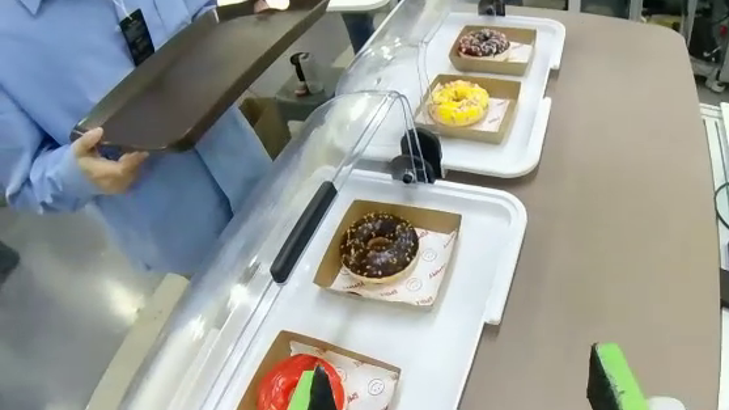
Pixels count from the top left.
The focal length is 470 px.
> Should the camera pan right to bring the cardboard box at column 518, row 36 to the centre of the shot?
yes
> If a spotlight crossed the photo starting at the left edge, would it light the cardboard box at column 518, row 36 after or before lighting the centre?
after
